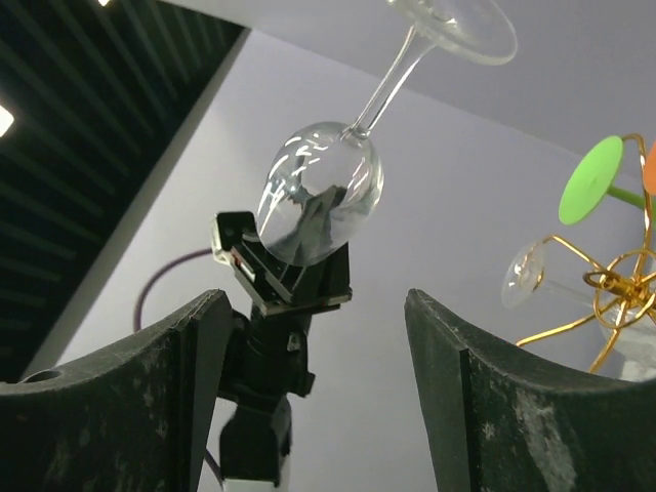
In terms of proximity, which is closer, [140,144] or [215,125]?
[215,125]

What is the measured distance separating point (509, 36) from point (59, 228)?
92.22 inches

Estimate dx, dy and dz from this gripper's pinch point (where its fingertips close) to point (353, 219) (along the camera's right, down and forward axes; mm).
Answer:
(18, -36, 79)

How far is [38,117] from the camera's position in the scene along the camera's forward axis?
179.0 centimetres

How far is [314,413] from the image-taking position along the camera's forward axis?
2.327ft

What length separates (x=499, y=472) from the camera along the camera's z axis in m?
0.069

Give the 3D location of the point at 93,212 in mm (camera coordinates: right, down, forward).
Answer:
(-1379, -211, 2313)

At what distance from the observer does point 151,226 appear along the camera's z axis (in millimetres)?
779

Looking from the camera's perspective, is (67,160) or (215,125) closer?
(215,125)

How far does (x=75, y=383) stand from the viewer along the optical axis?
6.6 cm

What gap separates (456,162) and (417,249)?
206 millimetres

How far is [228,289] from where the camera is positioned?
0.753 meters

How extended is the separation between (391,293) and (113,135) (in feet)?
6.817

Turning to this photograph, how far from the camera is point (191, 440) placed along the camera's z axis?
0.109m

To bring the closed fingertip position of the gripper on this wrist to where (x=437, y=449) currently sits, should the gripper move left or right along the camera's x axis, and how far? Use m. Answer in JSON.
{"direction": "right", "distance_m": 0.034}

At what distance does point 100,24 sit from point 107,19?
0.039m

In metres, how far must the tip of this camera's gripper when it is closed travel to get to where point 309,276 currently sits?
0.148

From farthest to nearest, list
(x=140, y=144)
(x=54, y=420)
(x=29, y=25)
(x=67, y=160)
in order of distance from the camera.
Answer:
(x=140, y=144) > (x=67, y=160) > (x=29, y=25) > (x=54, y=420)

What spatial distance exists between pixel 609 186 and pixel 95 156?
2429mm

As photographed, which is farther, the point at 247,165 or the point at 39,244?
the point at 39,244

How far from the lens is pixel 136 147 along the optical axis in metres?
2.387

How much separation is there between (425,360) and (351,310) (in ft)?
2.103

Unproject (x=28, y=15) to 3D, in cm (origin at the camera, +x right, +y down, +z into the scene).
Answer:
(-120.4, -92.6, 158.2)

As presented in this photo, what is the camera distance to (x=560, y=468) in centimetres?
5.4

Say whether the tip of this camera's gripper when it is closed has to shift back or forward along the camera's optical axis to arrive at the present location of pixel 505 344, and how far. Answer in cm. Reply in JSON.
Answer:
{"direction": "back", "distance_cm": 5.8}

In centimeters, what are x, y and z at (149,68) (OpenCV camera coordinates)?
(-101.4, -100.7, 221.6)

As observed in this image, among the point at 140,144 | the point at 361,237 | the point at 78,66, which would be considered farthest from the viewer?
the point at 140,144
